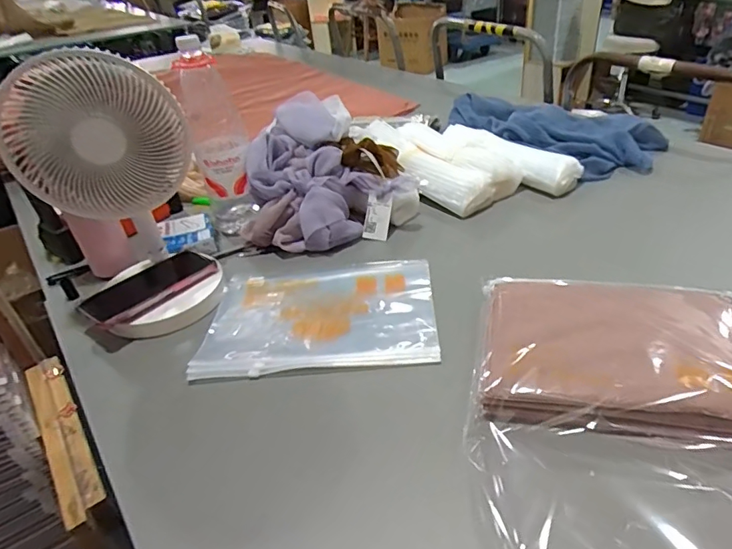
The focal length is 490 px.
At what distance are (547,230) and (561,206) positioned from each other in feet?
0.262

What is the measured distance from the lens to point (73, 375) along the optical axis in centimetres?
64.3

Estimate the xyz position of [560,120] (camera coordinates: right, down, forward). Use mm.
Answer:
(406, -322, 997)

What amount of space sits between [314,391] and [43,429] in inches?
11.08

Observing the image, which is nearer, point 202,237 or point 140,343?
point 140,343

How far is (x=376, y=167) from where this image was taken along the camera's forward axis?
0.822 metres

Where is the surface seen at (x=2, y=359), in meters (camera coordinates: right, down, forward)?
(-0.375, 0.088, 0.552)

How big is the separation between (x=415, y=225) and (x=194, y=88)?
0.401 meters

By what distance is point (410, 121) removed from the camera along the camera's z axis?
107.6cm

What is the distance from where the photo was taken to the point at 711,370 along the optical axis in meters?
0.458

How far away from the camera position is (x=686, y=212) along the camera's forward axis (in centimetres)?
80.1

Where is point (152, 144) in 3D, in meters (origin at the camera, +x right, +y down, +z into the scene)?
(-0.261, -0.160, 0.635)

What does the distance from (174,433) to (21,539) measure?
0.698ft

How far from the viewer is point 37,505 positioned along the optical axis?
568 mm

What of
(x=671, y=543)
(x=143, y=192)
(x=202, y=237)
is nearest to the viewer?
(x=671, y=543)

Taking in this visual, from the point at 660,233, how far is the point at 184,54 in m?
0.787

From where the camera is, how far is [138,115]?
0.637 m

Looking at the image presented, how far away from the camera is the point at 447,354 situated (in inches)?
22.83

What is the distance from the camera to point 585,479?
42.3 cm

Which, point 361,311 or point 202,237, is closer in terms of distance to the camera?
point 361,311

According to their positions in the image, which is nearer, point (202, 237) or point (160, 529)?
point (160, 529)

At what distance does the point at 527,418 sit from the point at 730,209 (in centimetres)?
61.6

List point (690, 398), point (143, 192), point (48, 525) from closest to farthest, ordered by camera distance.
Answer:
point (690, 398), point (48, 525), point (143, 192)
